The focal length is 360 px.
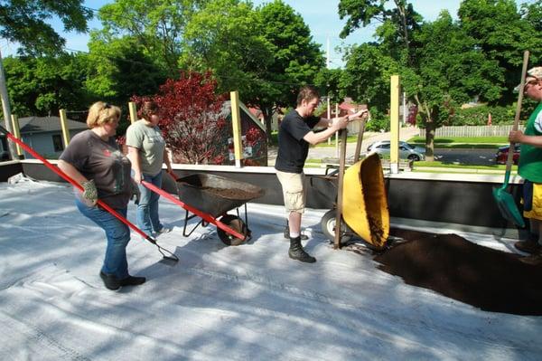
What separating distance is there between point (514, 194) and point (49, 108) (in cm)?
3607

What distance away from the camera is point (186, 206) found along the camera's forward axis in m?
3.41

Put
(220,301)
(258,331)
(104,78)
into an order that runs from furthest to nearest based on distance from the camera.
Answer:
(104,78) → (220,301) → (258,331)

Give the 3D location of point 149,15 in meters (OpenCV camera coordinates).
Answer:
(-8.65, -11.71, 25.53)

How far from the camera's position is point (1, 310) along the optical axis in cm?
253

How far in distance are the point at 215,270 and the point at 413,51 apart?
16344 mm

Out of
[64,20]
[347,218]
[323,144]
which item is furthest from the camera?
[323,144]

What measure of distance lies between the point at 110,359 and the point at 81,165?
1255 mm

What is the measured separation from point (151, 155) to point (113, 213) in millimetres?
1364

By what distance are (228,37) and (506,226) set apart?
24624mm

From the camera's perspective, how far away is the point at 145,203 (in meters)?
3.95

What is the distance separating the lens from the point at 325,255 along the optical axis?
11.3ft

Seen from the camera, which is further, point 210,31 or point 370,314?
point 210,31

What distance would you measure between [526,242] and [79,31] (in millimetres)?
14387

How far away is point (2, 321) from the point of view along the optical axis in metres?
2.39

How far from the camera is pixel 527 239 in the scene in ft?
11.5

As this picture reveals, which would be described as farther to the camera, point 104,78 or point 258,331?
point 104,78

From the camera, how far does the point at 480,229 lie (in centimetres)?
400

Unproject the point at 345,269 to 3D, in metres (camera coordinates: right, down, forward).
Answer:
(0.65, 0.77, 3.13)

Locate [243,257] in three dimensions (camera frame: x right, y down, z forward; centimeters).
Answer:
(-27, 74, 345)

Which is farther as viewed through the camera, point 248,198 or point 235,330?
point 248,198

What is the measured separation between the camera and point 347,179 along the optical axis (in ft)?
10.7

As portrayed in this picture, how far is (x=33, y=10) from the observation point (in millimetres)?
12000
